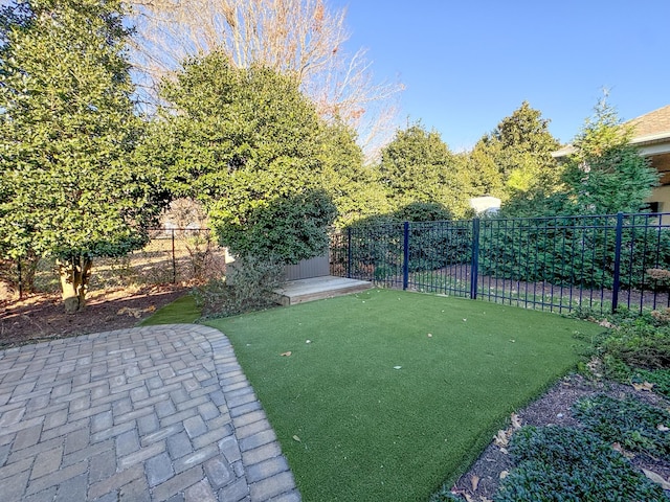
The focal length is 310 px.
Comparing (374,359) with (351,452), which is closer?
(351,452)

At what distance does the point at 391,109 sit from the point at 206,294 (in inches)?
488

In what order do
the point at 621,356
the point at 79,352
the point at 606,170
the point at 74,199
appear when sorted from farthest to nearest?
the point at 606,170
the point at 74,199
the point at 79,352
the point at 621,356

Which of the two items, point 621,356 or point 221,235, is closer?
point 621,356

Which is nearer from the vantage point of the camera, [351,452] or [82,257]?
[351,452]

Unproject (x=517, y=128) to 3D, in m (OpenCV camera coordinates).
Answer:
(12.77, -8.60, 21.44)

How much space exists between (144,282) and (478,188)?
16659 mm

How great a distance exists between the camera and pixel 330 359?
331 centimetres

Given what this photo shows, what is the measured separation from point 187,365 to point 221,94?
17.3 feet

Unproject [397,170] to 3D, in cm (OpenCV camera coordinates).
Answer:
(211, -272, 1041)

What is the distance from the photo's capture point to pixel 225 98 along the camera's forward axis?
20.1 ft

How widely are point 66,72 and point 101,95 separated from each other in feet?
1.50

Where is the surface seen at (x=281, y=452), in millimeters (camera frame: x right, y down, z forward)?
(-341, 1276, 1942)

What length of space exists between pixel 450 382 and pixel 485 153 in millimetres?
21719

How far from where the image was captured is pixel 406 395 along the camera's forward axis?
253 cm

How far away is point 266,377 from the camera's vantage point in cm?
296

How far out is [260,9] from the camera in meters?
10.9

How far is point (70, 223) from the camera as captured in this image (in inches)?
180

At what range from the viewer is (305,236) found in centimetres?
659

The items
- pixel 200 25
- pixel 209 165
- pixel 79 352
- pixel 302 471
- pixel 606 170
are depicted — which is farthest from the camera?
pixel 200 25

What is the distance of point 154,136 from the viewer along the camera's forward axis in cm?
534

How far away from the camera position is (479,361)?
3.14 m

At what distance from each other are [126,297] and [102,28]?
17.5 ft
